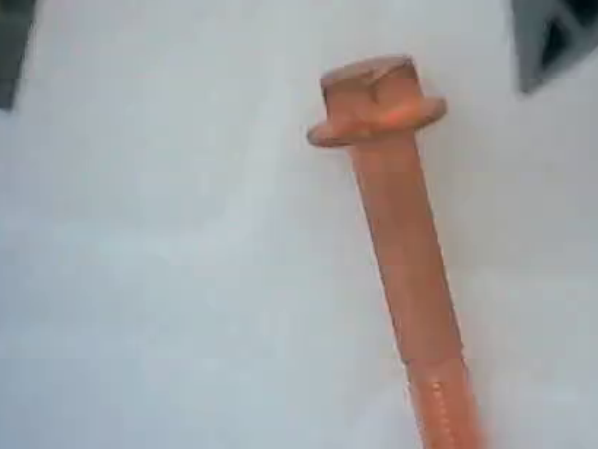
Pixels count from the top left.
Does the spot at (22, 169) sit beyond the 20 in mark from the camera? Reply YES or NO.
NO.
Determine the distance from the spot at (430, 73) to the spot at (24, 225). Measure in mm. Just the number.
142
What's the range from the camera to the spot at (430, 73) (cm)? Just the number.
22.5
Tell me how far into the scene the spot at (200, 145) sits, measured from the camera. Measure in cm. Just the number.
21.4
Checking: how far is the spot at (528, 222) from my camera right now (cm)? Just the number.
22.0
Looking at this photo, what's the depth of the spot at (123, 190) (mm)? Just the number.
210
